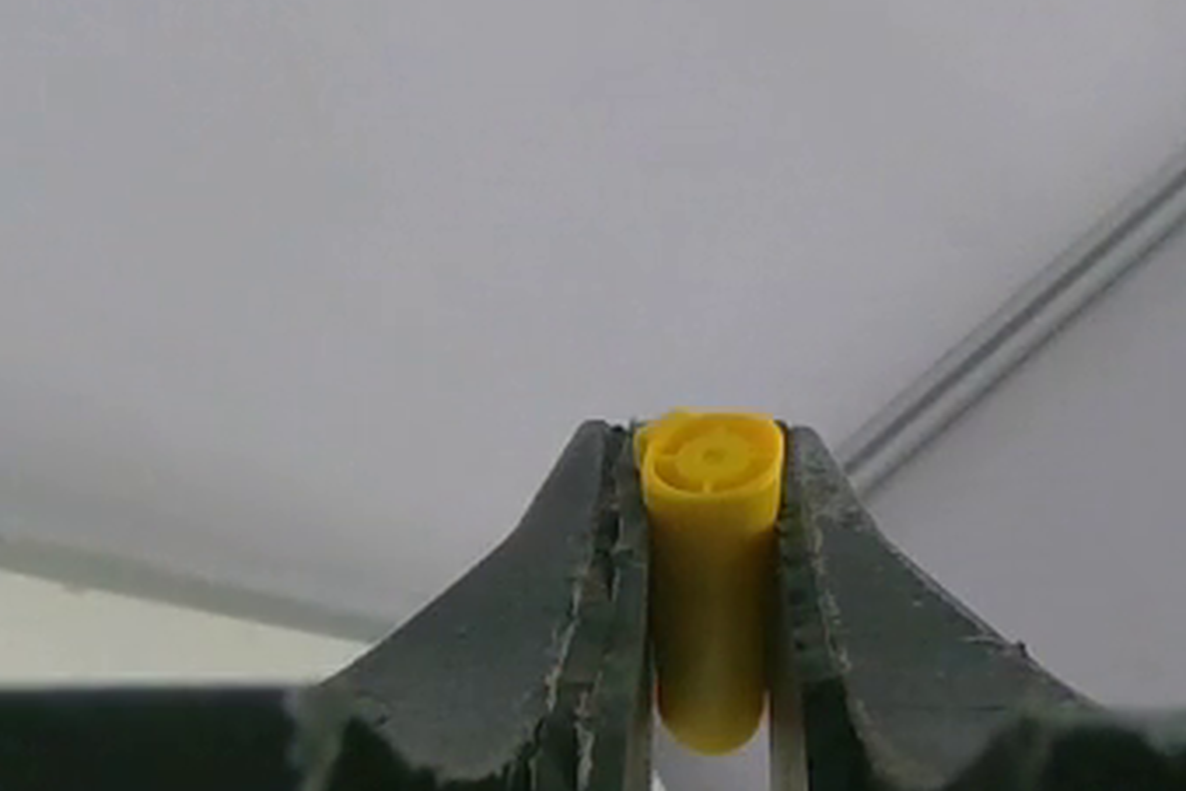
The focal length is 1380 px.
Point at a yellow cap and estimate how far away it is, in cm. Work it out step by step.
Position in the image: (704, 463)
Endpoints: (710, 414), (710, 750)
Span in the image = 750 - 414 = 336 px
Physical span: about 3.1 cm
Distance from the camera = focal length * physical span / span in the image = 1380 * 3.1 / 336 = 12.7 cm
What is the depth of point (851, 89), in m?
0.636
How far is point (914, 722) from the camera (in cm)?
7.2
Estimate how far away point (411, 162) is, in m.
0.529
